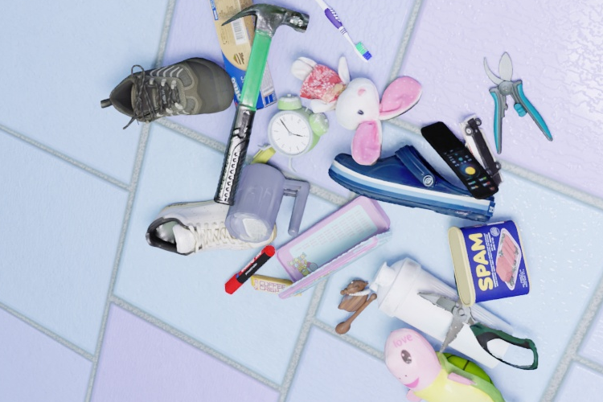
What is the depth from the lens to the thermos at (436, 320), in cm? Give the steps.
Opposite edges: (377, 271), (504, 356)
Actual size parallel to the image plane: about 23.8 cm
Size in the image = sqrt((504 - 377)^2 + (356 - 271)^2) = 153 px
Focal length: about 740 px
Depth = focal length * actual size / size in the image = 740 * 23.8 / 153 = 115.1 cm
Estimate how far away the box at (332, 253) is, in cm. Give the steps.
Opposite edges: (278, 294), (389, 223)
Actual size parallel to the image plane: about 21.4 cm
Size in the image = sqrt((389 - 278)^2 + (294 - 223)^2) = 132 px
Depth = focal length * actual size / size in the image = 740 * 21.4 / 132 = 120.0 cm
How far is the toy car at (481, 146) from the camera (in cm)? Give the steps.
Opposite edges: (467, 116), (498, 188)
Actual size parallel to the image plane: about 11.6 cm
Size in the image = sqrt((498 - 467)^2 + (188 - 116)^2) = 78 px
Depth = focal length * actual size / size in the image = 740 * 11.6 / 78 = 110.1 cm
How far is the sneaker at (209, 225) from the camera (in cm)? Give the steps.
Opposite edges: (146, 237), (274, 227)
Actual size parallel to the image plane: about 22.2 cm
Size in the image = sqrt((274 - 146)^2 + (237 - 227)^2) = 128 px
Depth = focal length * actual size / size in the image = 740 * 22.2 / 128 = 128.3 cm
